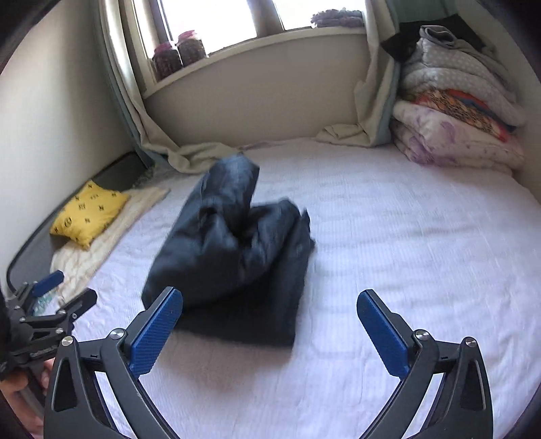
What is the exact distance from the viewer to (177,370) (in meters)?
0.241

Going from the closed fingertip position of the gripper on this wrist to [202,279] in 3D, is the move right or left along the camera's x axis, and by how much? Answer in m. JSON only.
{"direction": "left", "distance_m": 0.074}

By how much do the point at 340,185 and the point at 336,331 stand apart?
390 millimetres

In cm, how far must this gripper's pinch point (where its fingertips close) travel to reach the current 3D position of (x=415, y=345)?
9.2

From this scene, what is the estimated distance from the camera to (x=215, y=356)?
25.2 centimetres

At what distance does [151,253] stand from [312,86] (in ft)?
2.976

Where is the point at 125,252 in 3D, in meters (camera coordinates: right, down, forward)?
(-0.458, 0.070, 0.563)

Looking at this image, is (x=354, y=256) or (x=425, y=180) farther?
(x=425, y=180)

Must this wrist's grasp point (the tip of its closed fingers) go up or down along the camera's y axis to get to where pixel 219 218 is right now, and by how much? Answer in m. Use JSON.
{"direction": "up", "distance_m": 0.051}

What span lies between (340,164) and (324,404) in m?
0.630

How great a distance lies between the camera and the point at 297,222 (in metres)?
0.326

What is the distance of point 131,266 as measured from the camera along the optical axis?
1.607 ft

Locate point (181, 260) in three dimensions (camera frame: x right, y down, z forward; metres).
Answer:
(-0.098, 0.033, 0.221)

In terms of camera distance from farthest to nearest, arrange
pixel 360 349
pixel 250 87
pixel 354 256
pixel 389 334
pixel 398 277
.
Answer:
1. pixel 250 87
2. pixel 354 256
3. pixel 398 277
4. pixel 360 349
5. pixel 389 334

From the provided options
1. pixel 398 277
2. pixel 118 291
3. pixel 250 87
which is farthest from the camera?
pixel 250 87

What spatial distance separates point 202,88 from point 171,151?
362 millimetres

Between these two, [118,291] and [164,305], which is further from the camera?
[118,291]

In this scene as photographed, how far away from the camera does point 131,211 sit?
740mm

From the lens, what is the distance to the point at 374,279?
28.0 centimetres

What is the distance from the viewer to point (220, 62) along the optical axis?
0.729m

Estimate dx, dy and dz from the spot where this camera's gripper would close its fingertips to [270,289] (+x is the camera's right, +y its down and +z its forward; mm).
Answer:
(3, 37, 126)

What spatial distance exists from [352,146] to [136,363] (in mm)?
859

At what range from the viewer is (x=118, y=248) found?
604 millimetres

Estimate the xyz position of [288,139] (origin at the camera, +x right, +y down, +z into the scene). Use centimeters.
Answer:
(10.7, -45.0, 94.6)

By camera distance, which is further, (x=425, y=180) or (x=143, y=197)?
(x=143, y=197)

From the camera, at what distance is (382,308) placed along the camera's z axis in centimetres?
8.5

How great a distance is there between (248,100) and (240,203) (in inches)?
32.43
